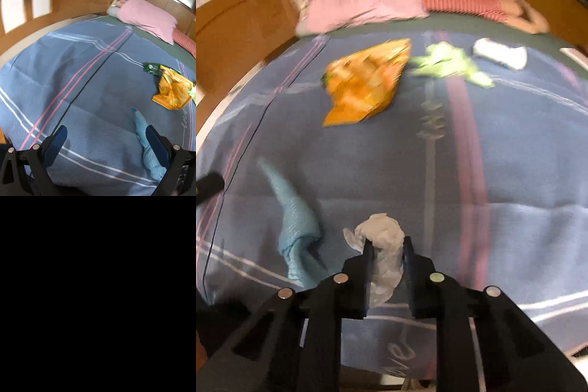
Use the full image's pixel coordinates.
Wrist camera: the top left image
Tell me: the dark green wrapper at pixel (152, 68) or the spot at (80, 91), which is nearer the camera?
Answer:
spot at (80, 91)
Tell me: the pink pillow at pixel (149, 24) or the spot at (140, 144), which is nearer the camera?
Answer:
spot at (140, 144)
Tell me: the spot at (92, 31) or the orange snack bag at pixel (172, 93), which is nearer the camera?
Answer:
orange snack bag at pixel (172, 93)
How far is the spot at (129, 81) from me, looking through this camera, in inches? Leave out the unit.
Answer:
9.7
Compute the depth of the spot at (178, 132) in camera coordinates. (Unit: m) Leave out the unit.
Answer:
0.181
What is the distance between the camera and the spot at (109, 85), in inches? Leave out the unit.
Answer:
9.0
